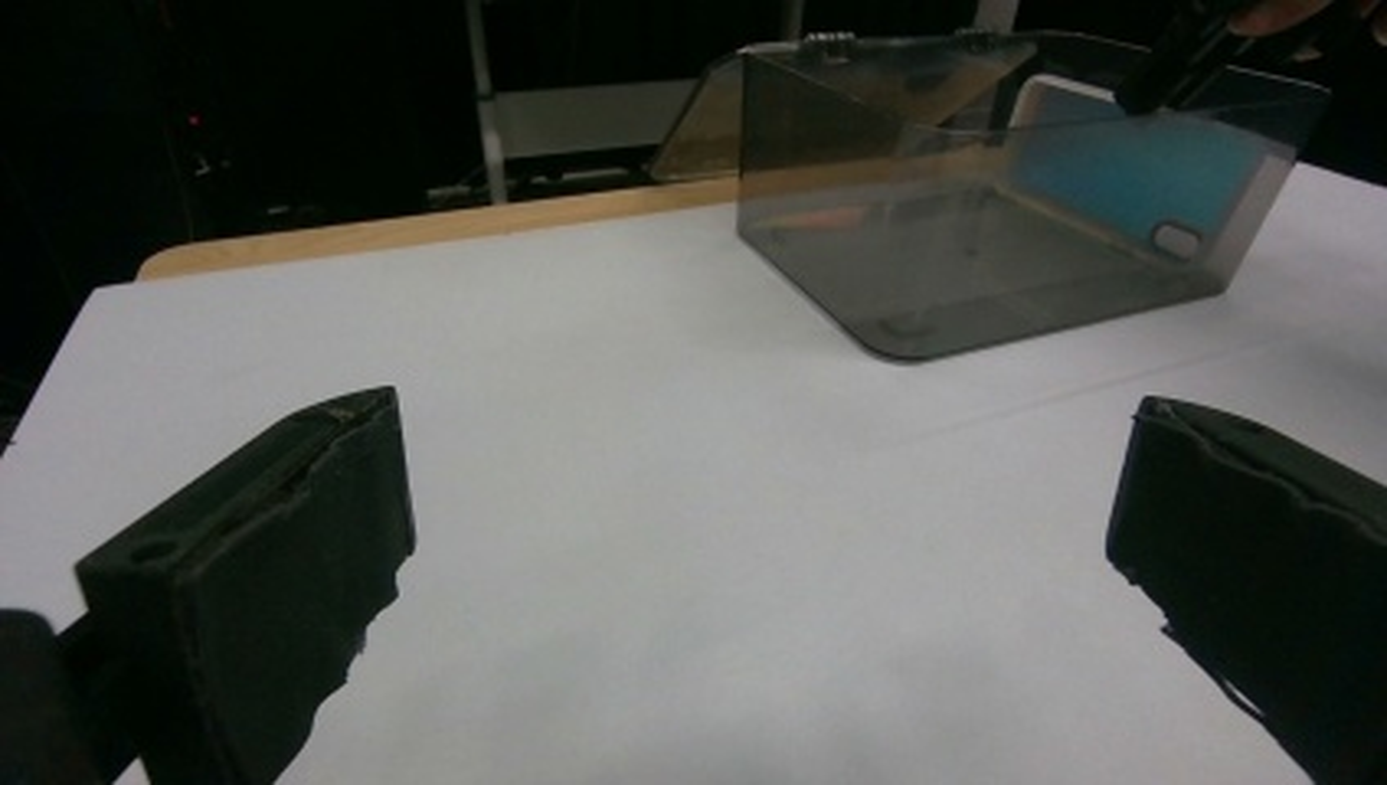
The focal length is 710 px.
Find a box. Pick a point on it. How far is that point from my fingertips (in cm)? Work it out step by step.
Where the fingertips would meet: pixel (754, 440), depth ≈ 11.4 cm
Box: pixel (986, 214), depth ≈ 27.1 cm
Forward = object depth - fingertip depth = 27.1 - 11.4 = 15.7 cm
Right of the fingertips ≈ 10.2 cm
Down from the fingertips ≈ -7.6 cm
Distance = √(forward² + right² + down²) = √(15.7² + 10.2² + (-7.6)²) = 20.2 cm
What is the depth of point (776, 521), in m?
0.230
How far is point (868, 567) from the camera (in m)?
0.215
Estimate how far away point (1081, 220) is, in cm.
29.4
